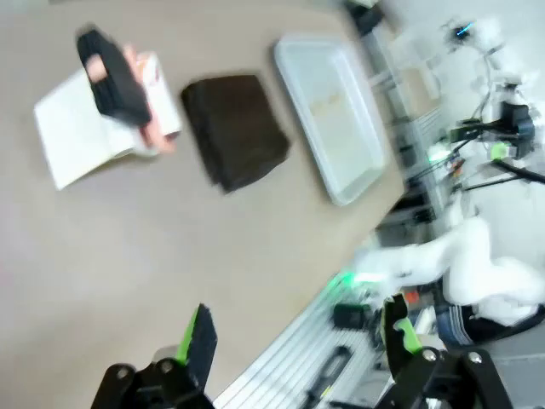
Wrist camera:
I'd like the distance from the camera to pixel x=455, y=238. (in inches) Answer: 30.2in
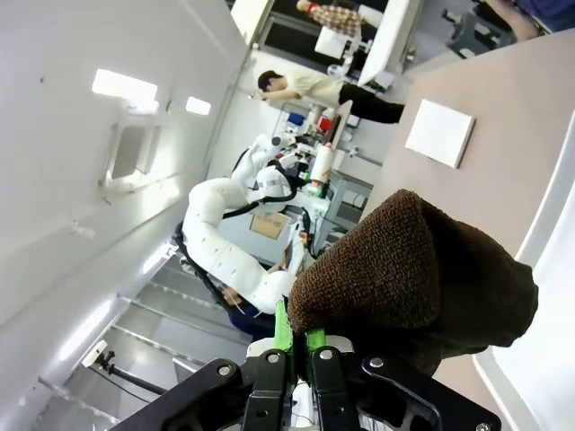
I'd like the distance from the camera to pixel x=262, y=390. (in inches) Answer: 3.4in
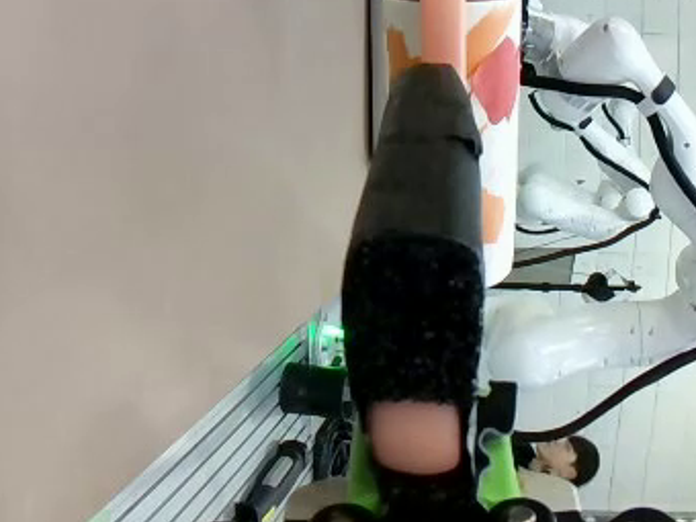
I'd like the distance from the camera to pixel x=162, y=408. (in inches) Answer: 18.5in
